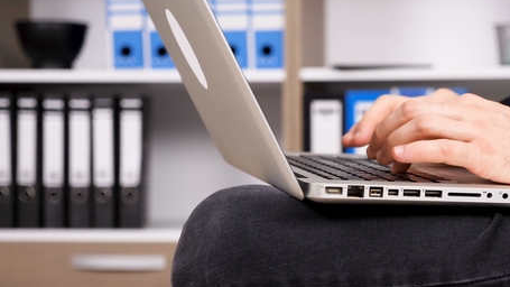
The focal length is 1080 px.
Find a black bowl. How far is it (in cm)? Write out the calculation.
Position in the image: (51, 42)
Edges: (19, 38), (82, 46)
Apparent size = sqrt((82 - 19)**2 + (46 - 38)**2) = 64 px
Actual size ~ 15.3 cm
Depth = focal length * actual size / apparent size = 1080 * 15.3 / 64 = 258.2 cm
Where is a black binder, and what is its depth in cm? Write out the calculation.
Position in the image: (54, 159)
Edges: (53, 93), (54, 227)
Apparent size = sqrt((54 - 53)**2 + (227 - 93)**2) = 134 px
Actual size ~ 31.3 cm
Depth = focal length * actual size / apparent size = 1080 * 31.3 / 134 = 252.3 cm
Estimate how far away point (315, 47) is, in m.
2.771
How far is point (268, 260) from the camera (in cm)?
125.1
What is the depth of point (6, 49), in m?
2.783
